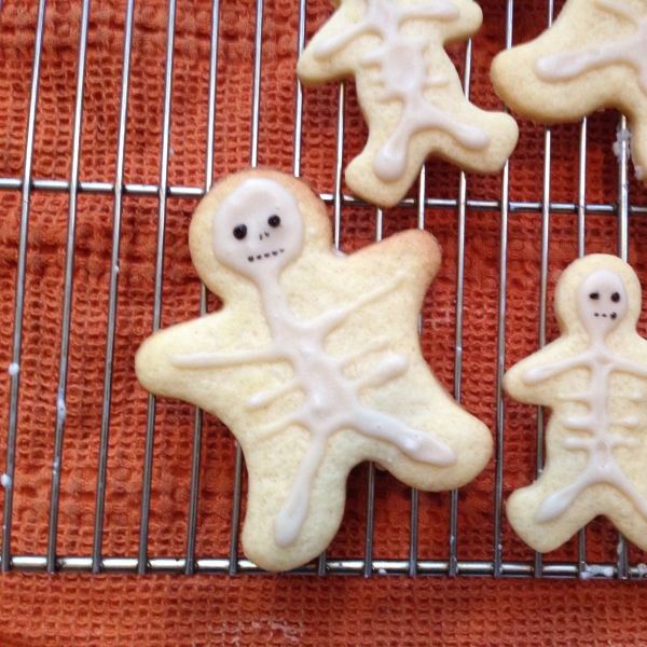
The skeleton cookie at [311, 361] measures 101 mm across.
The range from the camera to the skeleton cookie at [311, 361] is 324 mm.
